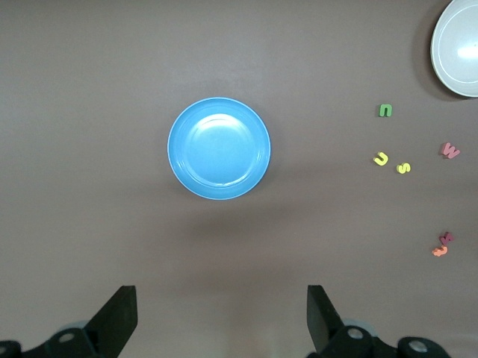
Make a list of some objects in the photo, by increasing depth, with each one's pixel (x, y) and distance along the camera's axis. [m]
- white plate: [454, 45]; 0.548 m
- blue plate: [219, 148]; 0.574 m
- pink letter: [448, 151]; 0.594 m

